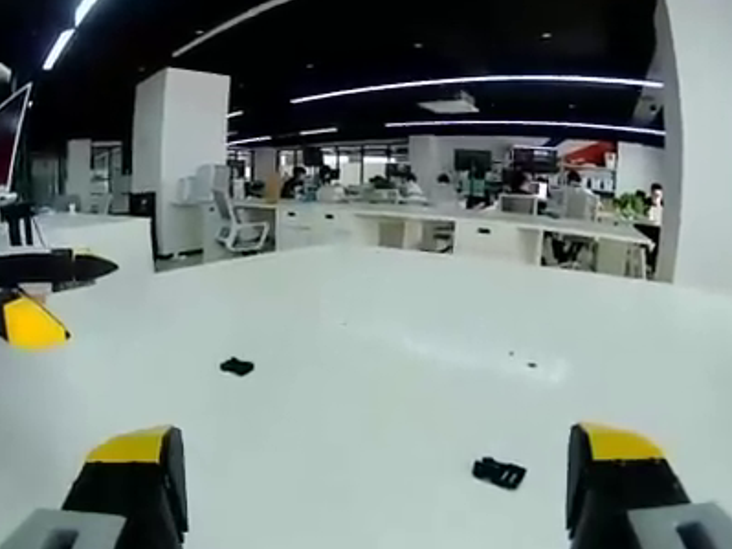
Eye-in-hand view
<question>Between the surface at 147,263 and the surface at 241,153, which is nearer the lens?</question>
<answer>The surface at 147,263.</answer>
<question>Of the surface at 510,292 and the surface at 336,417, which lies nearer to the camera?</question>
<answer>The surface at 336,417.</answer>
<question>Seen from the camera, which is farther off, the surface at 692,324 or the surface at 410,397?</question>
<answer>The surface at 692,324.</answer>
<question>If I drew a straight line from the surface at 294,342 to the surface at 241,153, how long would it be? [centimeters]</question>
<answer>Around 571 cm.</answer>
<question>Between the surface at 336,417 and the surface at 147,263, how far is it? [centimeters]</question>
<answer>Around 216 cm.</answer>
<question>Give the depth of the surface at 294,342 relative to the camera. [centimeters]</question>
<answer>Around 43 cm.</answer>
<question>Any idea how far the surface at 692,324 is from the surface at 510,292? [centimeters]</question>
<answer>Around 34 cm.</answer>
